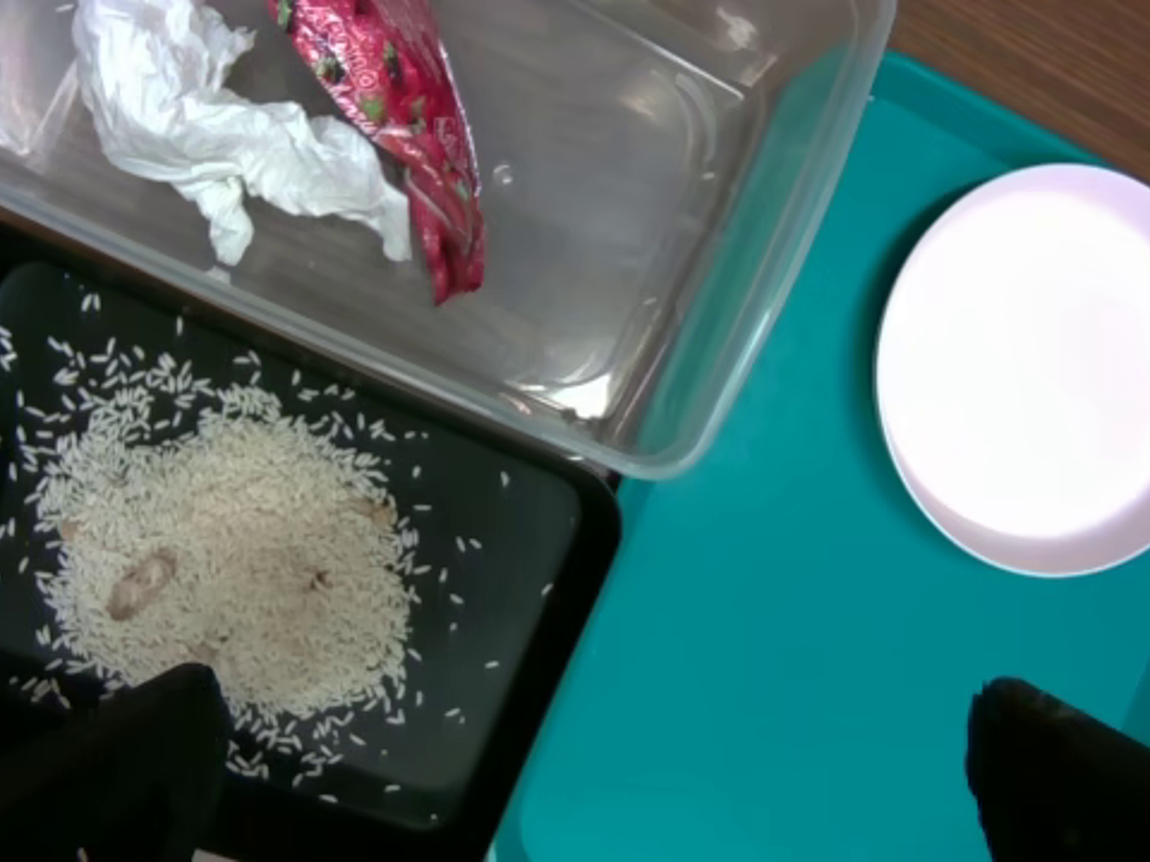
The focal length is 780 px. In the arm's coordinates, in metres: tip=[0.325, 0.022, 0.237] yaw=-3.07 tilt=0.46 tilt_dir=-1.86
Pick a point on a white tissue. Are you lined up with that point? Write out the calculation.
White tissue: at (185, 135)
Spot straight below the gripper: (504, 494)
Gap right in the image ≈ -0.112 m
Gap up in the image ≈ 0.129 m
Image right, in the arm's axes = (cos(yaw), sin(yaw)) = (cos(-3.07), sin(-3.07)) = (-0.997, -0.072)
Image up, in the arm's axes = (-sin(yaw), cos(yaw)) = (0.072, -0.997)
Move = gap right * image right + gap up * image up = -0.112 * (-0.997, -0.072) + 0.129 * (0.072, -0.997) = (0.121, -0.121) m
Target = tip + move = (0.325, 0.022) + (0.121, -0.121) = (0.446, -0.099) m
Length of the move = sqrt(0.121^2 + (-0.121)^2) = 0.171 m
Lined up (within 0.02 m)? 0.171 >= 0.02, so no
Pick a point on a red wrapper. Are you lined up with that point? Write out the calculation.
Red wrapper: at (367, 39)
Spot straight below the gripper: (504, 494)
Gap right in the image ≈ -0.053 m
Gap up in the image ≈ 0.170 m
Image right, in the arm's axes = (cos(yaw), sin(yaw)) = (cos(-3.07), sin(-3.07)) = (-0.997, -0.072)
Image up, in the arm's axes = (-sin(yaw), cos(yaw)) = (0.072, -0.997)
Move = gap right * image right + gap up * image up = -0.053 * (-0.997, -0.072) + 0.170 * (0.072, -0.997) = (0.065, -0.166) m
Target = tip + move = (0.325, 0.022) + (0.065, -0.166) = (0.390, -0.144) m
Length of the move = sqrt(0.065^2 + (-0.166)^2) = 0.178 m
Lined up (within 0.02 m)? 0.178 >= 0.02, so no
